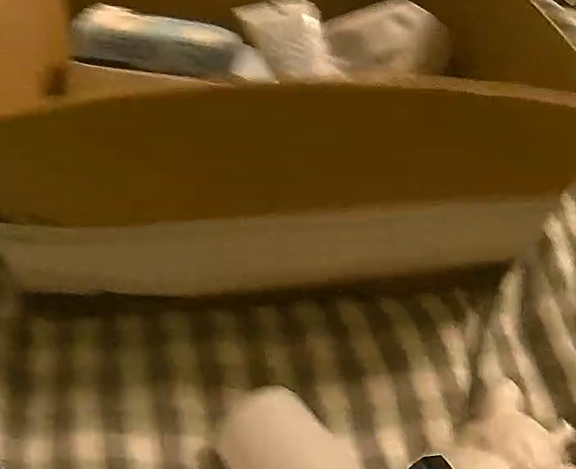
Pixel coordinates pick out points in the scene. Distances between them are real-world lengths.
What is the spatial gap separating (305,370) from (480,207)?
0.280 ft

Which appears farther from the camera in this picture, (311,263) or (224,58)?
(224,58)

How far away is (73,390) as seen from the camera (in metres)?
0.163

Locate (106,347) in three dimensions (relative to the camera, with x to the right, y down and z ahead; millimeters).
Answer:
(-68, 42, 179)

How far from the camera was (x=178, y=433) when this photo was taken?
156mm

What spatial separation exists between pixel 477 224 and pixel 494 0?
125 mm

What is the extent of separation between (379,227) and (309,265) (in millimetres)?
27

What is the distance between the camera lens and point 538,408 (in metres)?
0.178

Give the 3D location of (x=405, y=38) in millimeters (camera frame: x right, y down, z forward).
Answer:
(56, -91, 220)

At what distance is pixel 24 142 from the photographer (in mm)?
105

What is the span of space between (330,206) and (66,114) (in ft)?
0.240

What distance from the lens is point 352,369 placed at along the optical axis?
184 mm

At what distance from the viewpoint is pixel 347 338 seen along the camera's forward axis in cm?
19.4

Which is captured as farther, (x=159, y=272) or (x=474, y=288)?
(x=474, y=288)

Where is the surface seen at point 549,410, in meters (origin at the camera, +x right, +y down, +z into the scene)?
(0.107, 0.064, 0.176)

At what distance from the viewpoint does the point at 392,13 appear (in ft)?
0.735

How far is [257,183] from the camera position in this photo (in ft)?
0.424

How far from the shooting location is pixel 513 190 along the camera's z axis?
0.490 feet

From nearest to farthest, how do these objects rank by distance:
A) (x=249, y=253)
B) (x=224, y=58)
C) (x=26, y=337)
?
(x=249, y=253), (x=26, y=337), (x=224, y=58)

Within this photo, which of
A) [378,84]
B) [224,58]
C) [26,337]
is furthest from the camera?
[224,58]

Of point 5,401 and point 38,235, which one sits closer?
point 38,235

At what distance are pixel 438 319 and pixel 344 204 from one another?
0.286 ft
